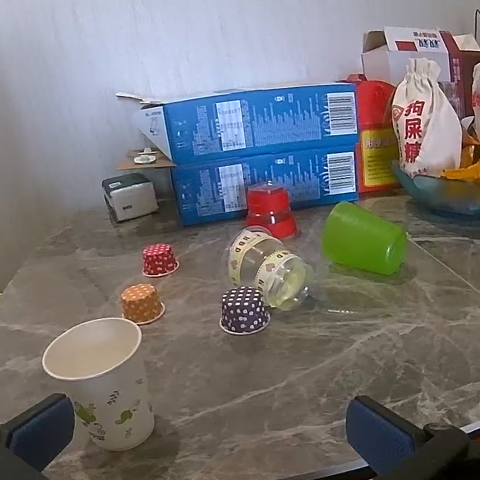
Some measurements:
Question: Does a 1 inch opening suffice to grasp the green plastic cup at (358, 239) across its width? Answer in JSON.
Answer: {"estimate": false}

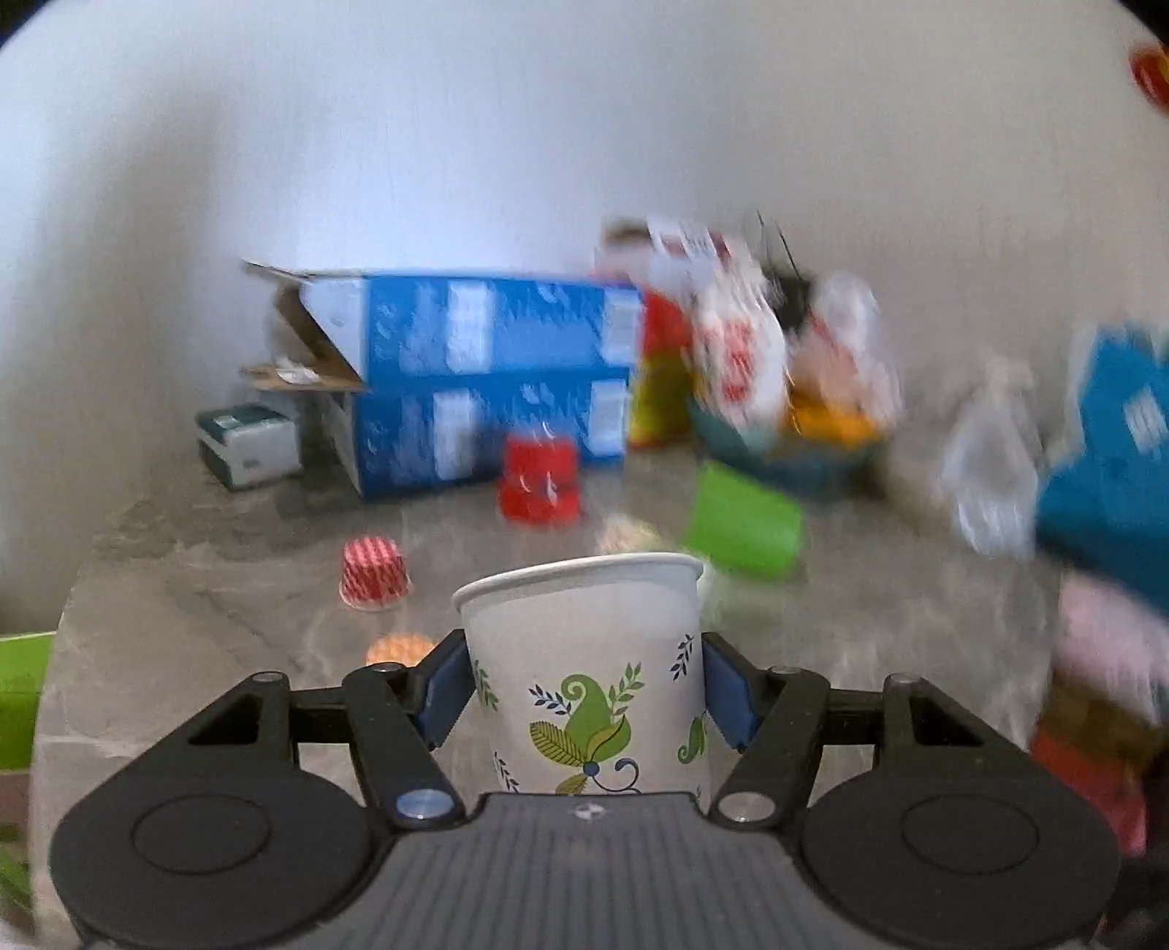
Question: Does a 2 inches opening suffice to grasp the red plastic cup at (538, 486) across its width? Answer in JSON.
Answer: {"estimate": false}

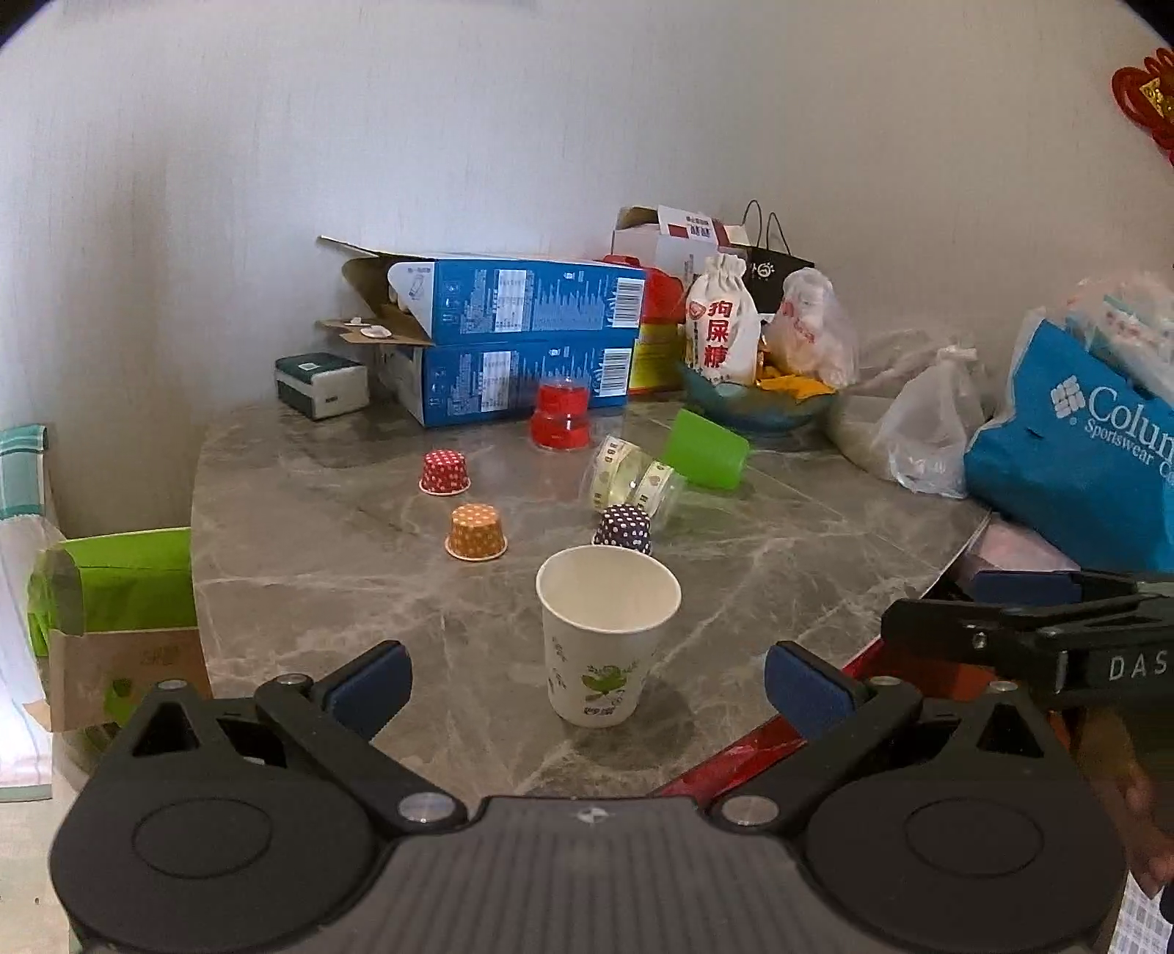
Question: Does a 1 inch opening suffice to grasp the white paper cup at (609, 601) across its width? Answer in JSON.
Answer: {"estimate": false}

